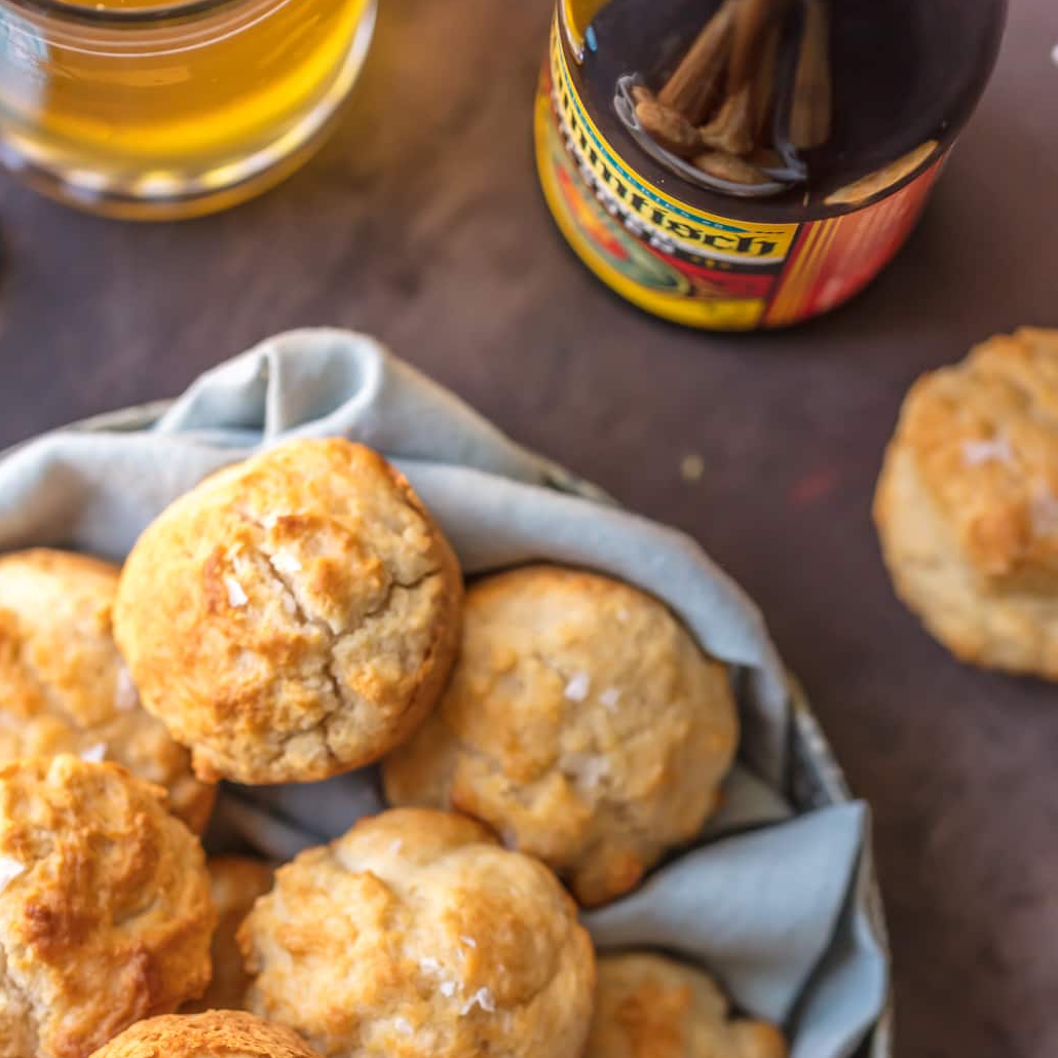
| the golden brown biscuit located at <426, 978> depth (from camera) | 43 centimeters |
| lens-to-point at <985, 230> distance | 54 centimeters |
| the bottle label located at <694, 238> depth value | 47 centimeters |
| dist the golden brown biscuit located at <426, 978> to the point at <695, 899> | 7 centimeters |
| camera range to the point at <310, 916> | 44 centimeters |
